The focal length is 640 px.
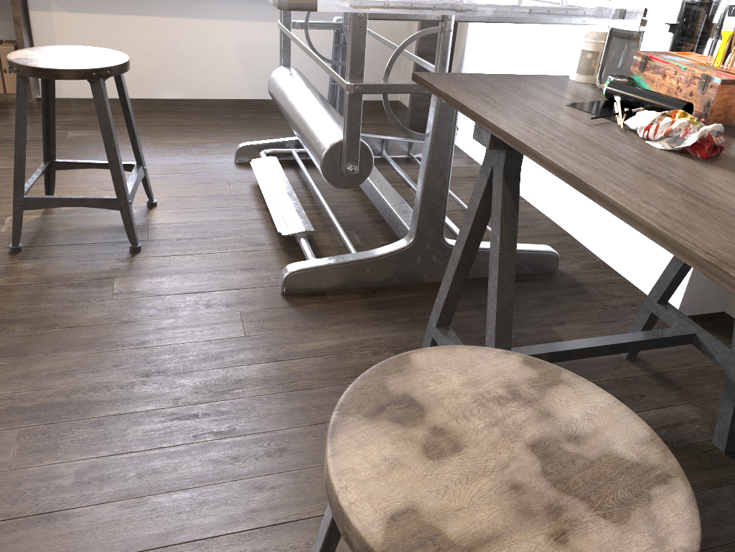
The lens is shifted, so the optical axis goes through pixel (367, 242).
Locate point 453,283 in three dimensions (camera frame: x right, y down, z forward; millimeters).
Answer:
(165, 78, 1224)

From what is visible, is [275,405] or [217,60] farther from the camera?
[217,60]

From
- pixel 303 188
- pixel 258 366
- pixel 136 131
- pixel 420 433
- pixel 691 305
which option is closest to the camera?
pixel 420 433

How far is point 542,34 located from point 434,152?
968 millimetres

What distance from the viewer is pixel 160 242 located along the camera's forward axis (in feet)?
6.33

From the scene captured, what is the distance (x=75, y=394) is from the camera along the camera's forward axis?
131cm

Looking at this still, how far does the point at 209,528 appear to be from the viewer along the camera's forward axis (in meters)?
1.05

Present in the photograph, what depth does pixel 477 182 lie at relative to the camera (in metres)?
1.09

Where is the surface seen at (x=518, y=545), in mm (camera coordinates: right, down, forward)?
(111, 223, 469)

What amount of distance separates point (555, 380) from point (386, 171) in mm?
2054

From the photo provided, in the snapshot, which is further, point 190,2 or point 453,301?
point 190,2

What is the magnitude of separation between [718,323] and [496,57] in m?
1.39

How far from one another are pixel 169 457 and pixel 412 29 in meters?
2.86

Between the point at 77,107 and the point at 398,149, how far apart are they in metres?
1.58

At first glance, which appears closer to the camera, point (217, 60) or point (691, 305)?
point (691, 305)

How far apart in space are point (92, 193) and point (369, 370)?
1858 mm

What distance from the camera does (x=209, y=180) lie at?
240 cm

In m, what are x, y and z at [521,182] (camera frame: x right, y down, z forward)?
(0.61, -0.24, 2.53)

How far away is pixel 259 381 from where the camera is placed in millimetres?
1398

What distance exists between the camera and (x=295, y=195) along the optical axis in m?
2.14

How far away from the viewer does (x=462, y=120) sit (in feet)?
9.77

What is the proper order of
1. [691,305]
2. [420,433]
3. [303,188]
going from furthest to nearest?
[303,188], [691,305], [420,433]

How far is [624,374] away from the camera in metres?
1.53
